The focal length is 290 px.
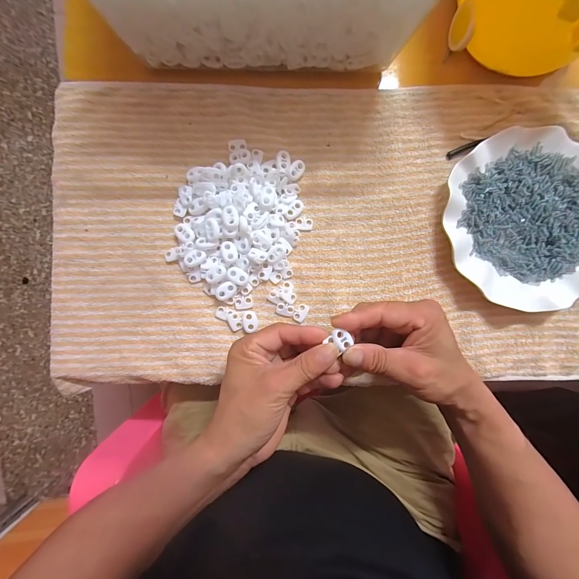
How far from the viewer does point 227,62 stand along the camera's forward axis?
283 millimetres

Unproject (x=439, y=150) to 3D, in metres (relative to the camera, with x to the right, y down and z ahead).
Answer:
(0.161, -0.149, 0.311)

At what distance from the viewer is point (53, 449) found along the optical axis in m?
0.764

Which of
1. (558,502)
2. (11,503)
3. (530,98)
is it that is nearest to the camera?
(558,502)

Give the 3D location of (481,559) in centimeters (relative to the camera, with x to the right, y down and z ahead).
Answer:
(22.7, 31.9, 34.1)

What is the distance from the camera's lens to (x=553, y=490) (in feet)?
0.853

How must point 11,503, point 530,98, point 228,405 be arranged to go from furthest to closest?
point 11,503
point 530,98
point 228,405

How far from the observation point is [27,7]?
2.634 feet

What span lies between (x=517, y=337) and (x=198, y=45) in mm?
432

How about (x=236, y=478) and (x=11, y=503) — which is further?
(x=11, y=503)

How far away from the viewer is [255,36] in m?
0.254

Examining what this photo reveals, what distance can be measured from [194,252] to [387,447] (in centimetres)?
32.8

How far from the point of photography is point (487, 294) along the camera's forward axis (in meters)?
0.293

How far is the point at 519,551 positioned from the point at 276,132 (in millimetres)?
462

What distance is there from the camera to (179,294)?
29.4cm

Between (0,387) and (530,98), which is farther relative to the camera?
(0,387)

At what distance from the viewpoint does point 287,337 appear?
0.248 metres

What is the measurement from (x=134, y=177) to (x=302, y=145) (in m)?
0.178

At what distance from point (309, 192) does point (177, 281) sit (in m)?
0.164

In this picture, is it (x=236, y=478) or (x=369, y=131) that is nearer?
(x=236, y=478)

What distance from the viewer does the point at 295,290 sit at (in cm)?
30.1

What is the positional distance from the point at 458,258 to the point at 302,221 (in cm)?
16.3

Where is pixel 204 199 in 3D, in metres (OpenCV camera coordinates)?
(-0.083, -0.088, 0.283)
